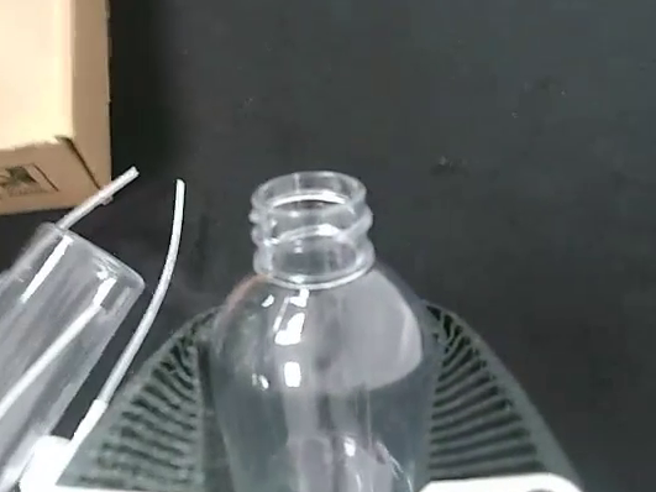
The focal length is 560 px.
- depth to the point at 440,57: 27.9cm
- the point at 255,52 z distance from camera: 27.5cm
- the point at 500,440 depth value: 10.1cm
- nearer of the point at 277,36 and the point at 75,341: The point at 75,341
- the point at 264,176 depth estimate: 25.0cm
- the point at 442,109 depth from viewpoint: 26.8cm
